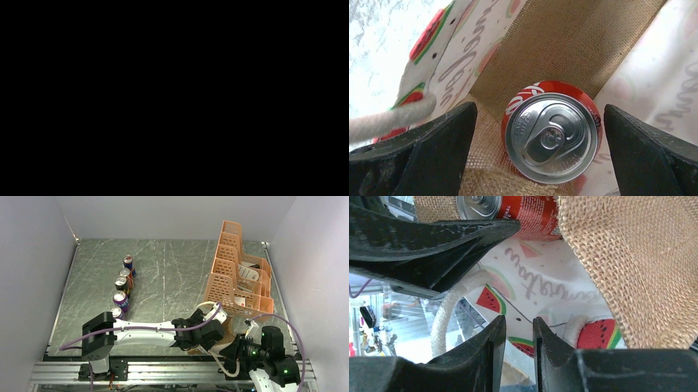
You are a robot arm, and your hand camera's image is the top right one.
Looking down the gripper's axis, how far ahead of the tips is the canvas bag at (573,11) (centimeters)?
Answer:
12.5 cm
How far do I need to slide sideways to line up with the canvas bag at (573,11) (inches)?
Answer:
1.1 in to the right
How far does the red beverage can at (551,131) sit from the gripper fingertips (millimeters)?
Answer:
17 mm
